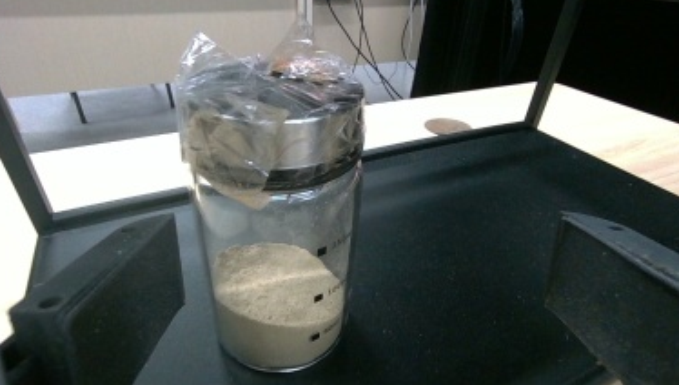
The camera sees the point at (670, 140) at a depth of 15.6 inches.
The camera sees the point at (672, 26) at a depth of 28.7 inches.
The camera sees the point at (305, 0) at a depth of 56.3 inches.
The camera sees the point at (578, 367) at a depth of 6.4 inches.
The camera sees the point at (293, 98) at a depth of 4.1 inches.
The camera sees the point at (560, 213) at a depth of 10.2 inches.
